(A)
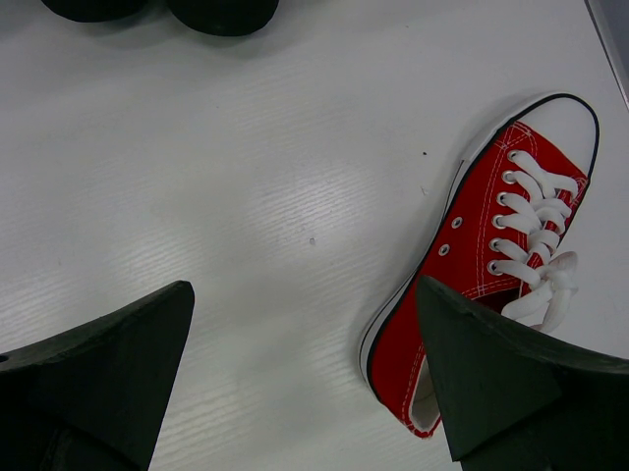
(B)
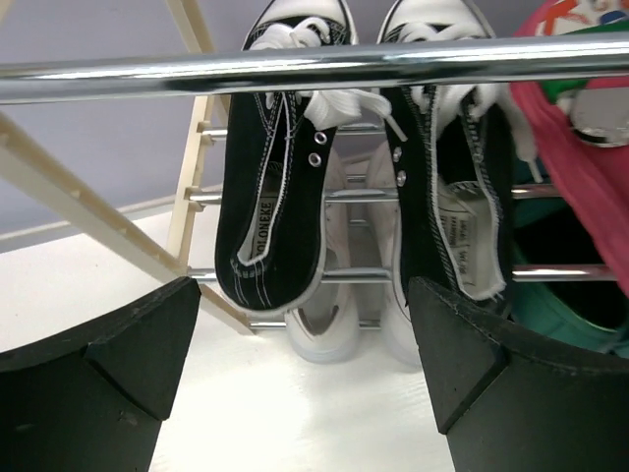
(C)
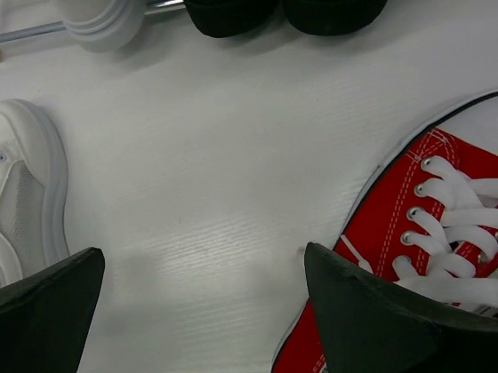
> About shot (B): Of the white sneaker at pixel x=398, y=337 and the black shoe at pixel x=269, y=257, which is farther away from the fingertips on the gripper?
white sneaker
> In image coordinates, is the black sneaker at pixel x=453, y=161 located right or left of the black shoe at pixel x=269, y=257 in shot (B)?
right
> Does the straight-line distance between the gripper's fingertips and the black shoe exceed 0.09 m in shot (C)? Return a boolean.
True
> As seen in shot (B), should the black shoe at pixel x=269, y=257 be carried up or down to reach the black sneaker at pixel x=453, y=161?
up
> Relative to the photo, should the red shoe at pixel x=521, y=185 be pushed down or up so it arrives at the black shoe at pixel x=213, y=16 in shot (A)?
up
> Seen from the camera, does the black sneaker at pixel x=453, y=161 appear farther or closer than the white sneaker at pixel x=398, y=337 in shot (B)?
closer
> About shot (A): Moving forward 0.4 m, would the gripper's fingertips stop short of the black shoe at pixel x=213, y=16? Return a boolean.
False
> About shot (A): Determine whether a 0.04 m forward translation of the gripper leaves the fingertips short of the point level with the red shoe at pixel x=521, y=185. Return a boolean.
True
